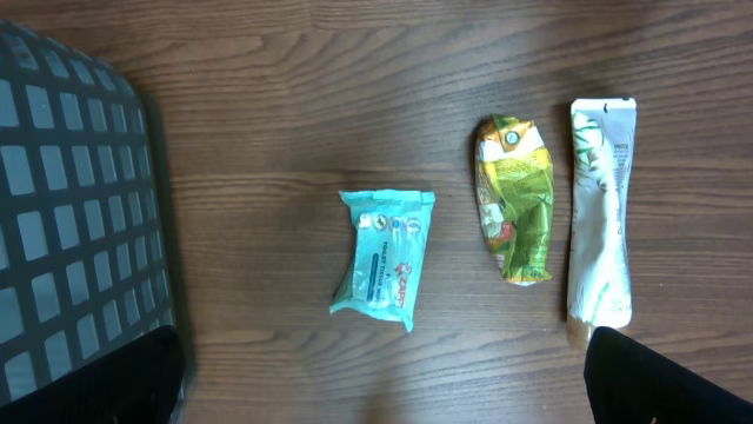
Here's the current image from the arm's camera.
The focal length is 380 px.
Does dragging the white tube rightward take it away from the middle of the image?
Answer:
yes
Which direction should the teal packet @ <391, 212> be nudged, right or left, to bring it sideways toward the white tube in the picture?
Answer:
right
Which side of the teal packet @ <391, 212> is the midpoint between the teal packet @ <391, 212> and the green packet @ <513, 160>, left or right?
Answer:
right
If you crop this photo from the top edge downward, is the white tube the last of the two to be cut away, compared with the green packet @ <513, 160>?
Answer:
yes
